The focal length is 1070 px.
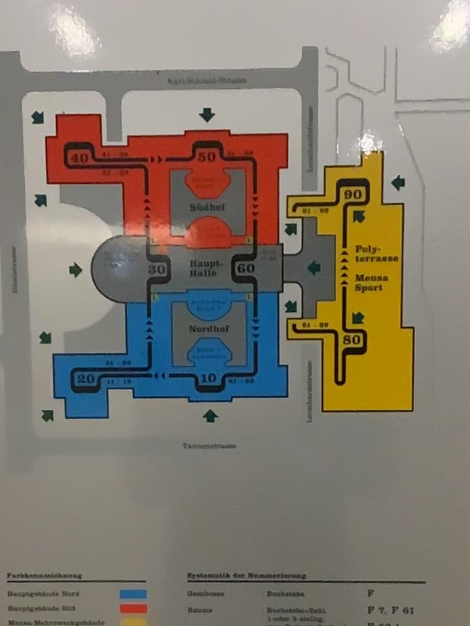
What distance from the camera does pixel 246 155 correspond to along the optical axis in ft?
2.85

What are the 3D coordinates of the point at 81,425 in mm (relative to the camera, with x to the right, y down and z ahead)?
(-128, 94, 882)

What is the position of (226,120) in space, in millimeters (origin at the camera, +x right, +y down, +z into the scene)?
(-7, -153, 869)

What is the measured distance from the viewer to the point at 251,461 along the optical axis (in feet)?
2.88

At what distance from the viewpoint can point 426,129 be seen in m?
0.86

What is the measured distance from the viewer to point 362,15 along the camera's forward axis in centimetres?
86

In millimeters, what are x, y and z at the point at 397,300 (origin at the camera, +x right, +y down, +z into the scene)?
(131, -10, 869)

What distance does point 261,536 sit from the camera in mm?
880

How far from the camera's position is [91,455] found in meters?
0.88

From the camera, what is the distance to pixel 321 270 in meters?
0.87

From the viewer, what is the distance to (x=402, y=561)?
2.87ft

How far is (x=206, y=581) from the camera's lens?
883 millimetres
